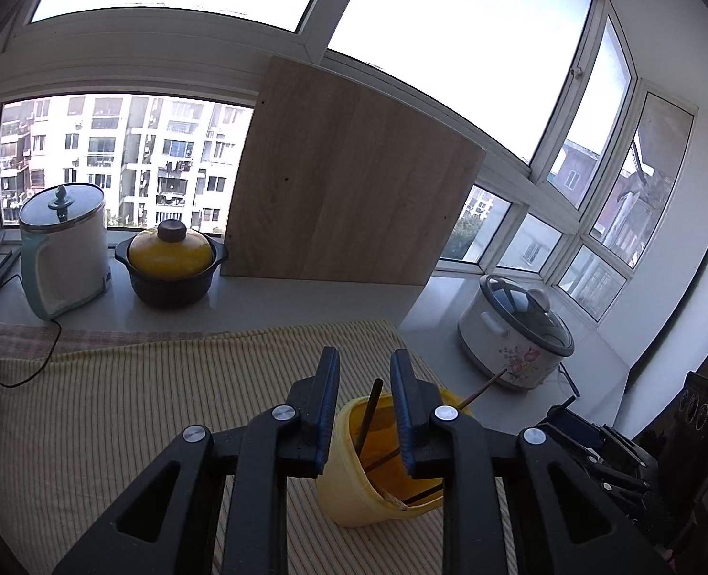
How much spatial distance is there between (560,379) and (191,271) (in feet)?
3.059

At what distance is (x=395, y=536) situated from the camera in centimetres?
24.6

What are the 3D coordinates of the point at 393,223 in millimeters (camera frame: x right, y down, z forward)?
(88, -144, 647)

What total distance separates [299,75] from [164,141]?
0.278 m

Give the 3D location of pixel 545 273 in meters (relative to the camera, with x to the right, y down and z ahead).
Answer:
(1.171, -0.083, 1.531)

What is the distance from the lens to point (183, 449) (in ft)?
0.204

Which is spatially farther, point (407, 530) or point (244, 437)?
point (407, 530)

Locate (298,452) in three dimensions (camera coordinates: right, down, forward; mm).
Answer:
(-16, 46, 72)

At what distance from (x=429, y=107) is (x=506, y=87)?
342 millimetres

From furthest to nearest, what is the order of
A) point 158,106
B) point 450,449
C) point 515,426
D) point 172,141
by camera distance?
point 515,426, point 172,141, point 158,106, point 450,449

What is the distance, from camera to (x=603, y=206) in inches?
48.72

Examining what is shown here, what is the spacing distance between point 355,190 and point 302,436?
20.99 inches

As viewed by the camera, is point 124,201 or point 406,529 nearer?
point 406,529

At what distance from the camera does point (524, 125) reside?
2.569ft

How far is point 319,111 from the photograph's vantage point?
43.4 centimetres

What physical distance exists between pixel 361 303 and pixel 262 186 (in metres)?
0.317

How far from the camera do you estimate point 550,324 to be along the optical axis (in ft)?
1.762

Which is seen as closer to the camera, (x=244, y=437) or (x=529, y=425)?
(x=244, y=437)

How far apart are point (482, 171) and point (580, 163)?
906mm

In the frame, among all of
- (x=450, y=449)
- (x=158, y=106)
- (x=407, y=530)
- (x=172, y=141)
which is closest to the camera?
(x=450, y=449)

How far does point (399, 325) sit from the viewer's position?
0.619 metres

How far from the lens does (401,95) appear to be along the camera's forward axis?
540 mm

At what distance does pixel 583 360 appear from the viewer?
2.794 ft
